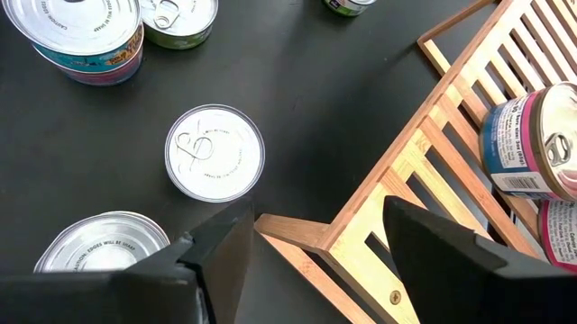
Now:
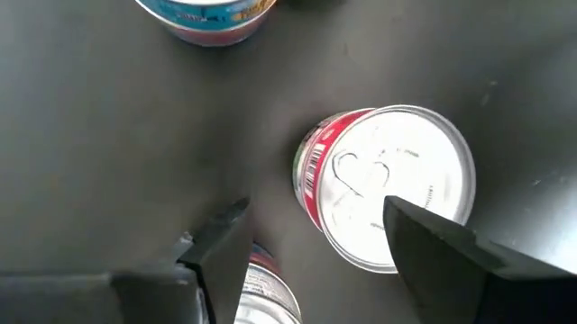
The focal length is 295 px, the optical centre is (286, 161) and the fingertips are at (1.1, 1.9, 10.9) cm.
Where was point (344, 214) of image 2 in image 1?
[186, 167]
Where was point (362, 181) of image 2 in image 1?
[196, 149]
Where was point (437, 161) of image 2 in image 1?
[241, 135]
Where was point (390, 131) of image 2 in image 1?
[209, 120]
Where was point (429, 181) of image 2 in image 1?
[239, 146]
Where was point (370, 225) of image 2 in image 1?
[204, 175]
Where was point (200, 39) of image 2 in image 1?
[91, 79]
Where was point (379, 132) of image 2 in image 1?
[201, 121]
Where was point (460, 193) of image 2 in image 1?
[259, 152]
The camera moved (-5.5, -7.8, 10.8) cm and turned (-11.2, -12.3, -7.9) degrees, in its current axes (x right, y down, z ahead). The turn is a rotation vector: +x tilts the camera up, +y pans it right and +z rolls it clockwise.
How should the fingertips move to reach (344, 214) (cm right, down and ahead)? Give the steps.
Same point in image 1: (186, 167)
Lens distortion: small
Without the rotation = (186, 167) rotated by (11.2, 12.3, 7.9) degrees = (256, 101)
Parallax in y = 101 − 214 = -113 px
Pixels from centre = 101 − 161 = -60 px
Depth = (focal length × move down − pixels from centre × move ahead) ÷ parallax = (295 × (-7.8) − (-60) × 10.8) ÷ (-113) = (-2301 − (-648)) ÷ (-113) = -1653 ÷ (-113) = 14.6 cm
Right of the camera = (x − centre x) × depth ÷ focal length = (344 − 286) × 14.6 ÷ 295 = 2.9 cm
Down from the camera = (y − centre y) × depth ÷ focal length = (214 − 161) × 14.6 ÷ 295 = 2.6 cm
From the fingertips = (right, down, depth) − fingertips = (2.9, 2.6, 14.6) − (1.1, 1.9, 10.9) = (1.8, 0.7, 3.7) cm
Would closing now pinch that exact spot? no
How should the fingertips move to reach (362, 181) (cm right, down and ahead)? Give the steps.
Same point in image 1: (196, 149)
Lens distortion: small
Without the rotation = (196, 149) rotated by (11.2, 12.3, 7.9) degrees = (267, 84)
Parallax in y = 84 − 181 = -97 px
Pixels from centre = 84 − 161 = -77 px
Depth = (focal length × move down − pixels from centre × move ahead) ÷ parallax = (295 × (-7.8) − (-77) × 10.8) ÷ (-97) = (-2301 − (-831.6)) ÷ (-97) = -1469.4 ÷ (-97) = 15.1 cm
Right of the camera = (x − centre x) × depth ÷ focal length = (362 − 286) × 15.1 ÷ 295 = 3.9 cm
Down from the camera = (y − centre y) × depth ÷ focal length = (181 − 161) × 15.1 ÷ 295 = 1.0 cm
From the fingertips = (right, down, depth) − fingertips = (3.9, 1.0, 15.1) − (1.1, 1.9, 10.9) = (2.8, -0.9, 4.2) cm
Would closing now pinch that exact spot? no
